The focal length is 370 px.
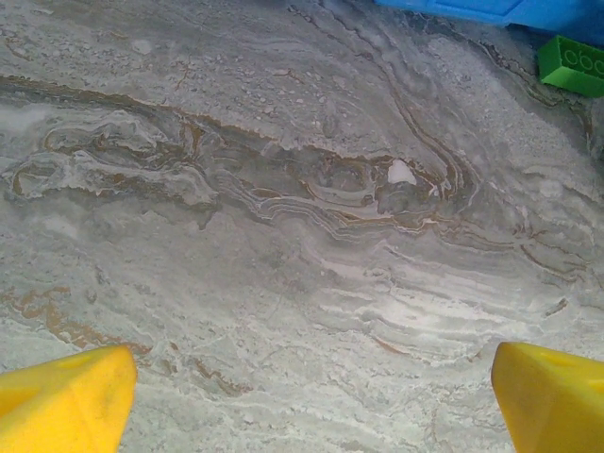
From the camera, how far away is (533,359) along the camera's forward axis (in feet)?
0.255

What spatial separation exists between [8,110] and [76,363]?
17.6 centimetres

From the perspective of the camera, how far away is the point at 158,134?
209mm

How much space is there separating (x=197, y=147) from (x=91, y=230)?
7.2 centimetres

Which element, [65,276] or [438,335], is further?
[438,335]

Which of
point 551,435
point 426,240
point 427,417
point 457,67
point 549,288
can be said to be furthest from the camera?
point 457,67

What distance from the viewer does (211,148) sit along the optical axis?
0.216 meters

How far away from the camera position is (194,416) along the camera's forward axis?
0.594 feet

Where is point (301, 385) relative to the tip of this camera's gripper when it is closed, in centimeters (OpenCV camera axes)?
(-0.4, 5.0, 10.6)

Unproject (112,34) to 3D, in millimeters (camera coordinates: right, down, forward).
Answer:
(-114, -113, 216)

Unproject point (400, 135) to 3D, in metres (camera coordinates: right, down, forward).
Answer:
(0.066, -0.064, 0.258)

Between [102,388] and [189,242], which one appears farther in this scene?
[189,242]

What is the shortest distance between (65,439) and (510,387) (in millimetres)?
95

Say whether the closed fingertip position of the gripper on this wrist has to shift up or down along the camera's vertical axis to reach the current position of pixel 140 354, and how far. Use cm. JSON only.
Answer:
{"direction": "down", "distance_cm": 2.8}

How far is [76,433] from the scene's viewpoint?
7.2cm

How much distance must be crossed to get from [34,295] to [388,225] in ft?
0.642

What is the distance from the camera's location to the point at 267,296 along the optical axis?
8.08 inches

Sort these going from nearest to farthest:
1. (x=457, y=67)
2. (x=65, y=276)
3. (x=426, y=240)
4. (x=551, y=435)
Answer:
(x=551, y=435), (x=65, y=276), (x=426, y=240), (x=457, y=67)

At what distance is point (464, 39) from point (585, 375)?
303 mm

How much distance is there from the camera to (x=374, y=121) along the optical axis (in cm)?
25.5

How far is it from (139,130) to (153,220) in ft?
0.173

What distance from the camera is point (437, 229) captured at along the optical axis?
0.248 meters

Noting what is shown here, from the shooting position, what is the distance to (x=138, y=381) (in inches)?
6.99

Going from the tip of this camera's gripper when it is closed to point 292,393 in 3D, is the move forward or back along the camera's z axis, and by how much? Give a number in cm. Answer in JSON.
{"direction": "forward", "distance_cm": 10.4}

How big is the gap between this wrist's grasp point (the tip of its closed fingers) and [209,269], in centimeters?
12.0

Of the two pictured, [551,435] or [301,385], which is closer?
[551,435]

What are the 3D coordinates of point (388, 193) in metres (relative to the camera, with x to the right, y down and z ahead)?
(0.054, -0.022, 0.244)
